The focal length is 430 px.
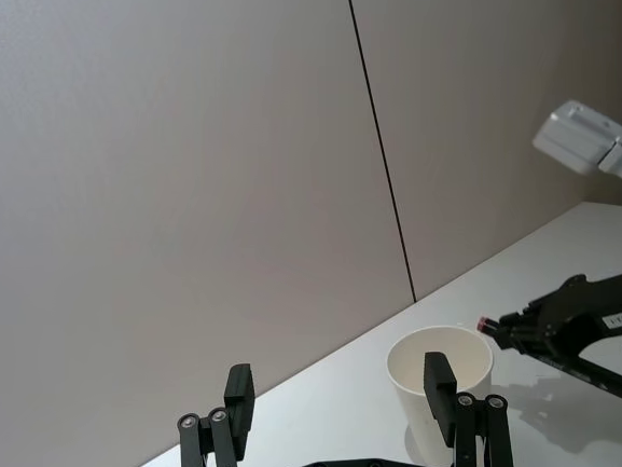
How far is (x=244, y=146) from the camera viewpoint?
0.474 metres

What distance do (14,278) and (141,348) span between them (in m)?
0.143

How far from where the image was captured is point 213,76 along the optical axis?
443 mm

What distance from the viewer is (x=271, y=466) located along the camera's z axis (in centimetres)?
44.7

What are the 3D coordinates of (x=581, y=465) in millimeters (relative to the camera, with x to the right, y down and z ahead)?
(234, 201, 360)

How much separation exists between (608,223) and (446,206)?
0.326m

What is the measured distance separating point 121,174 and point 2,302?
0.159 meters

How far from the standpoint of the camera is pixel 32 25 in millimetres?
363

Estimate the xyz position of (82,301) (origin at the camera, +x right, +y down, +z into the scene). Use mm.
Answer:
(-231, 69, 432)

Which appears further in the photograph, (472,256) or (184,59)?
(472,256)

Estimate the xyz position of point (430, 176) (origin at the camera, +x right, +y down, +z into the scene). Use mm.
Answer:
(172, -82, 606)

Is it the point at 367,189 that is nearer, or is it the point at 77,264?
the point at 77,264

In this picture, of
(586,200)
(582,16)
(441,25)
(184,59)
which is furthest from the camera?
(586,200)

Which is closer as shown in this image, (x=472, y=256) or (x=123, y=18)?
(x=123, y=18)

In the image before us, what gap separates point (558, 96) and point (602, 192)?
0.246 m

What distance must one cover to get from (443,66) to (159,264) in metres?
0.447

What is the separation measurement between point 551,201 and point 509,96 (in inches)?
8.80

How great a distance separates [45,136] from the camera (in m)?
0.385

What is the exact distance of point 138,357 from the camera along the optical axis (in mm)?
471

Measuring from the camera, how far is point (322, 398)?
51.9cm

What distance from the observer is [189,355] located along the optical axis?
0.499 meters

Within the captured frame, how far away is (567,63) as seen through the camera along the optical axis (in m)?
0.678

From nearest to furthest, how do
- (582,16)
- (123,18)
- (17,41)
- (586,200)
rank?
1. (17,41)
2. (123,18)
3. (582,16)
4. (586,200)
